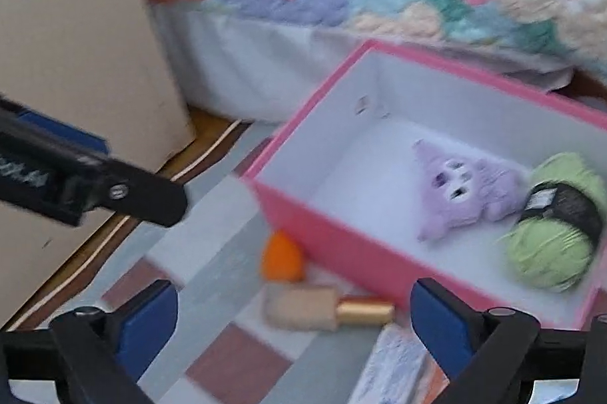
**Question:** Which side edge of the frame is the yarn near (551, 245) farthest from: left or right? Return JSON.
**Answer:** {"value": "left"}

**Question:** As a shutter curtain closes across the frame starting from the right, which is hidden last, the purple plush toy or the orange sponge? Return JSON.
**Answer:** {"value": "the orange sponge"}

**Question:** If a sheet were pulled sideways across the picture so it covered the yarn before the orange sponge, which side would it come from, left or right? Return JSON.
**Answer:** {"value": "right"}

**Question:** If you spun the picture half a turn, which of the purple plush toy or the orange sponge would sit lower in the frame? Return JSON.
**Answer:** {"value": "the purple plush toy"}

